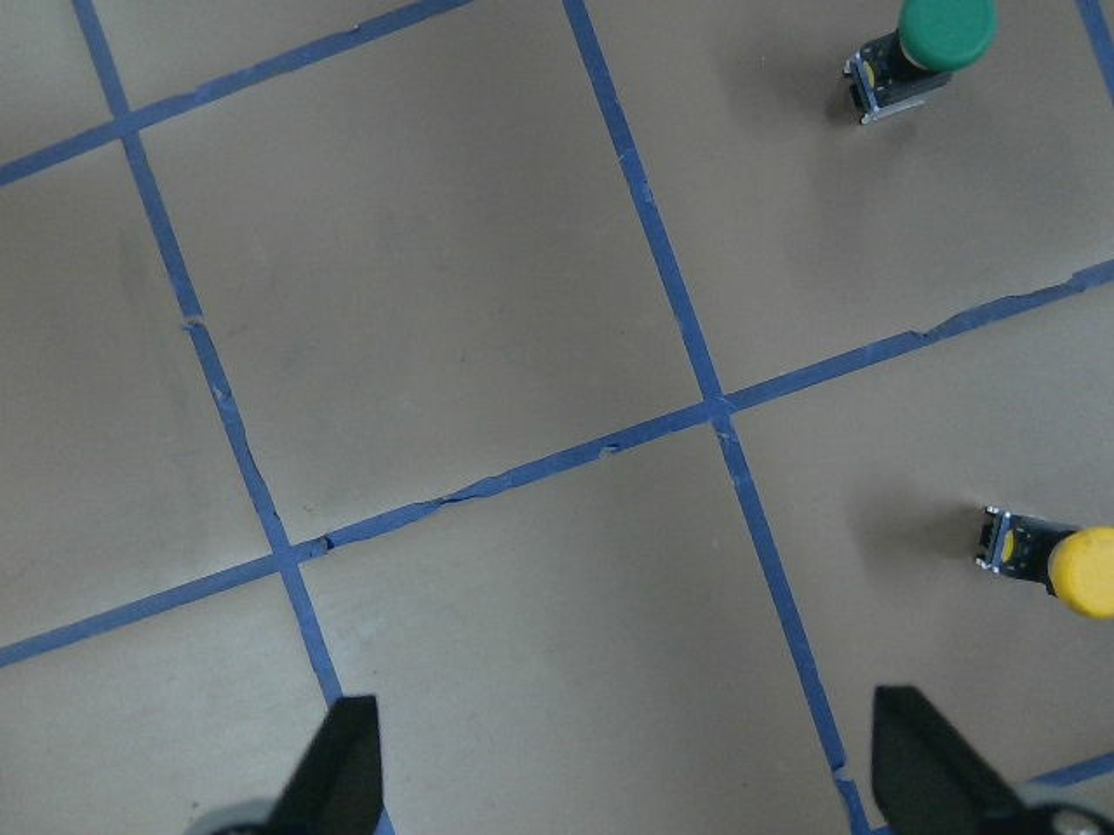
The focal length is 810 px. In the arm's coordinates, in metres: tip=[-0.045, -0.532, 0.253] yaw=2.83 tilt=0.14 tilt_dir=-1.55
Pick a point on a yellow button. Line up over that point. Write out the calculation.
Yellow button: pixel (1081, 564)
Where the gripper would land: (608, 536)
Error right in the image ≈ 0.194 m
Error up in the image ≈ -0.005 m
Image right, in the arm's axes = (cos(yaw), sin(yaw)) = (cos(2.83), sin(2.83)) = (-0.952, 0.307)
Image up, in the arm's axes = (-sin(yaw), cos(yaw)) = (-0.307, -0.952)
Move = error right × image right + error up × image up = 0.194 × (-0.952, 0.307) + (-0.005) × (-0.307, -0.952) = (-0.183, 0.064) m
Goal = tip + move = (-0.045, -0.532) + (-0.183, 0.064) = (-0.228, -0.468) m
Distance to move = √((-0.183)² + 0.064²) = 0.194 m
Lined up before the move (within 0.02 m)? 0.194 ≥ 0.02, so no
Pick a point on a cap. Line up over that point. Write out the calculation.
Cap: pixel (946, 33)
Where the gripper would land: (608, 536)
Error right in the image ≈ 0.140 m
Error up in the image ≈ 0.212 m
Image right, in the arm's axes = (cos(yaw), sin(yaw)) = (cos(2.83), sin(2.83)) = (-0.952, 0.307)
Image up, in the arm's axes = (-sin(yaw), cos(yaw)) = (-0.307, -0.952)
Move = error right × image right + error up × image up = 0.140 × (-0.952, 0.307) + 0.212 × (-0.307, -0.952) = (-0.198, -0.159) m
Goal = tip + move = (-0.045, -0.532) + (-0.198, -0.159) = (-0.243, -0.691) m
Distance to move = √((-0.198)² + (-0.159)²) = 0.254 m
Lined up before the move (within 0.02 m)? 0.254 ≥ 0.02, so no
